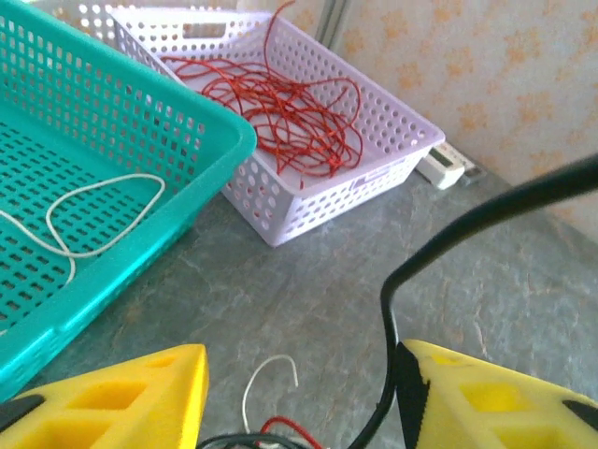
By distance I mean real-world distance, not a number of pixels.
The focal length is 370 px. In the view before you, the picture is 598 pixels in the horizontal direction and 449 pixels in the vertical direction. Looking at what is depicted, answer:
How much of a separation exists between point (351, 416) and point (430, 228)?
25.3 cm

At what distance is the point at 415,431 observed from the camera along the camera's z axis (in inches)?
3.07

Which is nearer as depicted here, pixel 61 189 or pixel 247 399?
pixel 247 399

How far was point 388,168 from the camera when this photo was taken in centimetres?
36.5

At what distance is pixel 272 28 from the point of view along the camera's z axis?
1.835ft

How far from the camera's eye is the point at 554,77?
1.765 feet

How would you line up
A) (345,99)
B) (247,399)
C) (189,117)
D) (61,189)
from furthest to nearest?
(345,99), (61,189), (189,117), (247,399)

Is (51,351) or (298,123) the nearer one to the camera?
(51,351)

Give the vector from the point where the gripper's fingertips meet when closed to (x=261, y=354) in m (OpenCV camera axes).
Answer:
(-0.026, 0.063, 0.185)

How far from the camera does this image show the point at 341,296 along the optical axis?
1.103ft

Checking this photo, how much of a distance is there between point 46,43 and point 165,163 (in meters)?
0.14

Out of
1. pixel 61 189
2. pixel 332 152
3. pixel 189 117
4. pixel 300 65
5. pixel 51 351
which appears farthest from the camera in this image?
pixel 300 65

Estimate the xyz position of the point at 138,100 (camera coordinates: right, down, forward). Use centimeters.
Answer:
(-13.2, -10.5, 30.9)

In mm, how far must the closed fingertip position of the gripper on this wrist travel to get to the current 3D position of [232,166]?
181

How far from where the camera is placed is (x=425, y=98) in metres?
0.68

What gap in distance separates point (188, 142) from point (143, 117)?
4.6 centimetres

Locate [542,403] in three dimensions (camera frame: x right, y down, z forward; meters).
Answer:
(0.041, 0.030, 0.061)

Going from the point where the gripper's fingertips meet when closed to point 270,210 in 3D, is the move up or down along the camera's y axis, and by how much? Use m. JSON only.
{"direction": "up", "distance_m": 0.047}

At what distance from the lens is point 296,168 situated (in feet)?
1.42

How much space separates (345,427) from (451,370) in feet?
0.72

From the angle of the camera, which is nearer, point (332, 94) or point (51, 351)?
point (51, 351)

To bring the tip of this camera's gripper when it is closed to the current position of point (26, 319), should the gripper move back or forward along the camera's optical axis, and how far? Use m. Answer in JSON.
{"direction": "forward", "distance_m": 0.055}

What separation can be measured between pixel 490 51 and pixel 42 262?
66.3 cm

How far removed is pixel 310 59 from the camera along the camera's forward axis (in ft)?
1.74

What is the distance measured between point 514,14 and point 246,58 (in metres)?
0.41

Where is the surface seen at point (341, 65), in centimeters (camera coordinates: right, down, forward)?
(6.4, -21.7, 49.9)

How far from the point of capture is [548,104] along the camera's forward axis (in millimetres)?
554
